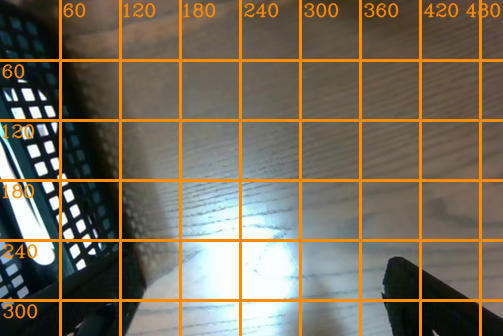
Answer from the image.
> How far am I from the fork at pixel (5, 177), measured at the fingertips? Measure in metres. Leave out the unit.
0.286
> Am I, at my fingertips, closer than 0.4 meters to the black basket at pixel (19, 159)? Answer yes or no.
Yes
